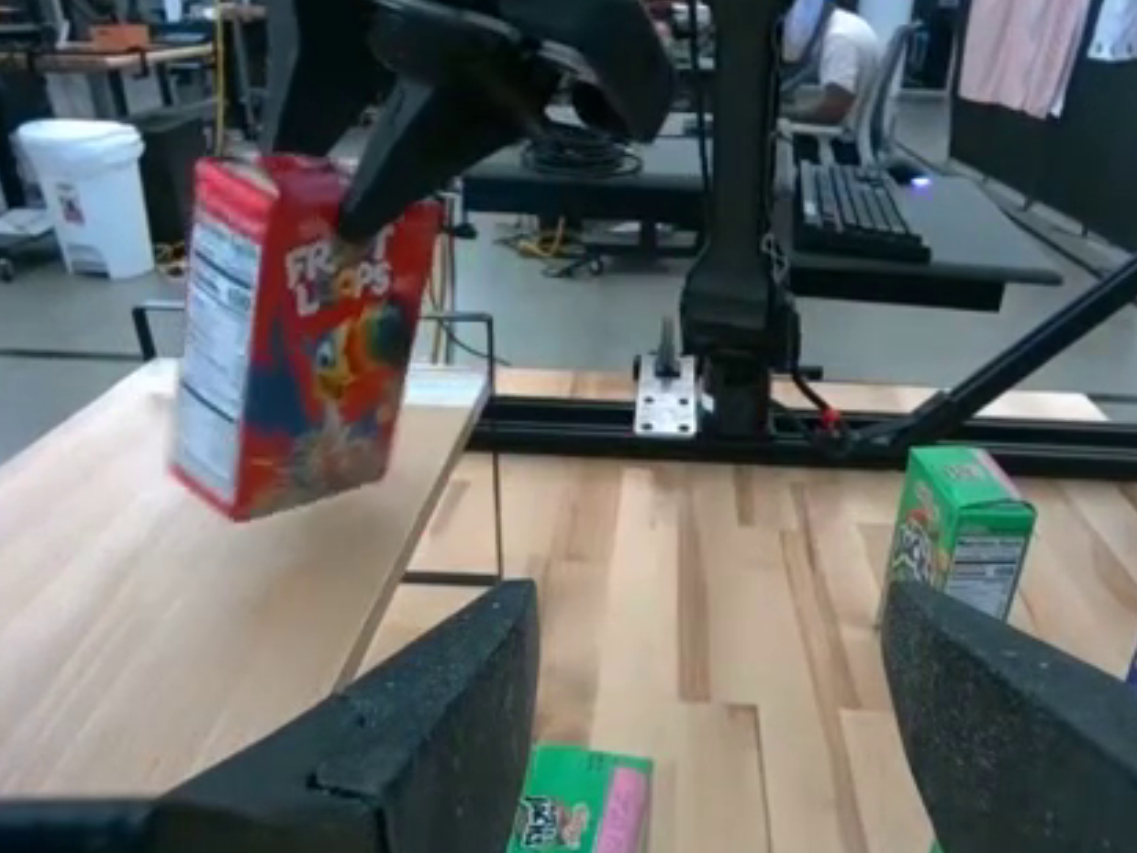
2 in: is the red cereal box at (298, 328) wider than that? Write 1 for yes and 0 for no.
1
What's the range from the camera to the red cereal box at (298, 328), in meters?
about 0.306 m
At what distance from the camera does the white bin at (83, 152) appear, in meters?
about 3.453 m
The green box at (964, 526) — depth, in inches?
about 17.3 in
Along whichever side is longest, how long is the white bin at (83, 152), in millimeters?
about 592 mm
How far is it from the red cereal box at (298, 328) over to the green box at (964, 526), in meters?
about 0.318 m
